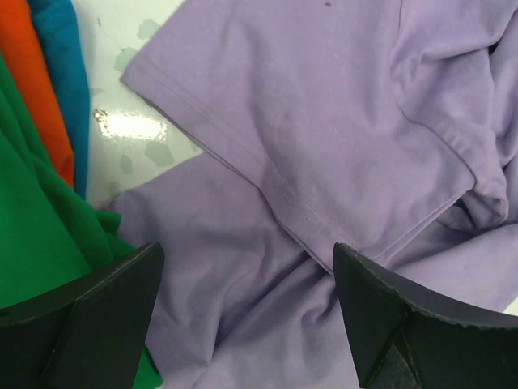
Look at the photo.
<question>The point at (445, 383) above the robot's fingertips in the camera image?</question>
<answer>no</answer>
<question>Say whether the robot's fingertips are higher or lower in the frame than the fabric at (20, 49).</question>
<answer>lower</answer>
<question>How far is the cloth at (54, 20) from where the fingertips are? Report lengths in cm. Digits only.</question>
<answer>14.7</answer>
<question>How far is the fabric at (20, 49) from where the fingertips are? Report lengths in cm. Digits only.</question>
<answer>13.7</answer>
